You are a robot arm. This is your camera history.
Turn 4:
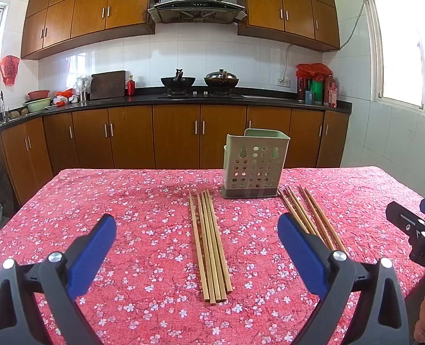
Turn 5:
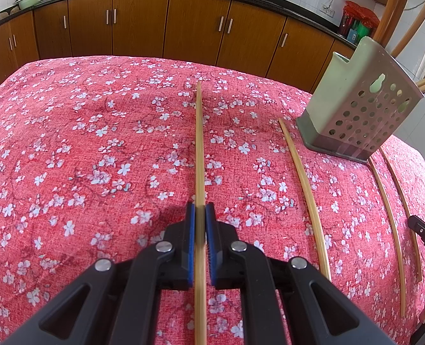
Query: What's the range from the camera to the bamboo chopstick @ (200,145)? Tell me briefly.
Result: Approximately 16.3 centimeters.
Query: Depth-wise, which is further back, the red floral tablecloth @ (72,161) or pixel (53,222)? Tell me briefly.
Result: Farther: the red floral tablecloth @ (72,161)
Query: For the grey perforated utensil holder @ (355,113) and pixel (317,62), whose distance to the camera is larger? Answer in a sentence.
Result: My answer is pixel (317,62).
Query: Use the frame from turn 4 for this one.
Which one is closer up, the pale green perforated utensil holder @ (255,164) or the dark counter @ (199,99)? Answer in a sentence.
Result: That's the pale green perforated utensil holder.
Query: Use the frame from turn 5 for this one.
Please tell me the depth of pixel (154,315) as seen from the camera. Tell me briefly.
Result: 4.5 centimeters or so.
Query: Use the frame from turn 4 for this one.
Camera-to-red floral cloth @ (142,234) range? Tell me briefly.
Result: About 30.2 centimeters from the camera.
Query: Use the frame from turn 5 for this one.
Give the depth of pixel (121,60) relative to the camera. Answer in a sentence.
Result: I'd say 23.8 centimeters.
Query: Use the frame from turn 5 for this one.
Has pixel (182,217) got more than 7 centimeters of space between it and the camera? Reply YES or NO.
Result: YES
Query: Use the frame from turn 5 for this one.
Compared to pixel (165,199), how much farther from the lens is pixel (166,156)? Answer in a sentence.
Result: It's 2.2 centimeters deeper.
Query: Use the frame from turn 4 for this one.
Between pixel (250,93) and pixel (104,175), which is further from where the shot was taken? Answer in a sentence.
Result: I'd go with pixel (250,93).
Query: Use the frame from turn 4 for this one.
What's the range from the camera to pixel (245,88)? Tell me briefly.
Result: Looks like 197.6 centimeters.
